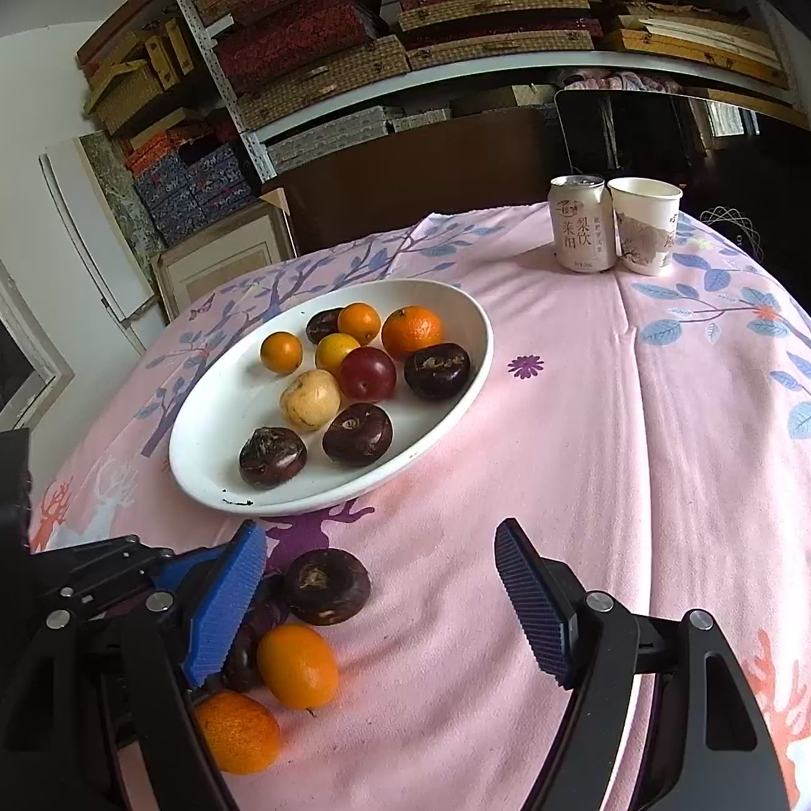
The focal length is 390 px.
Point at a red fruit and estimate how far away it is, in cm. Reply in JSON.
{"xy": [367, 375], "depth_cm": 24.5}
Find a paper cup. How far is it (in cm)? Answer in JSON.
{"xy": [647, 206], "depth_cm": 22.8}
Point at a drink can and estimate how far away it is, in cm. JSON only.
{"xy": [582, 215], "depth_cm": 27.3}
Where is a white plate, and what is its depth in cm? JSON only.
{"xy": [235, 398], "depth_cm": 33.1}
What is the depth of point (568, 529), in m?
0.165
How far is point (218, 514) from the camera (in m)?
0.250
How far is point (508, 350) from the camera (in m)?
0.270
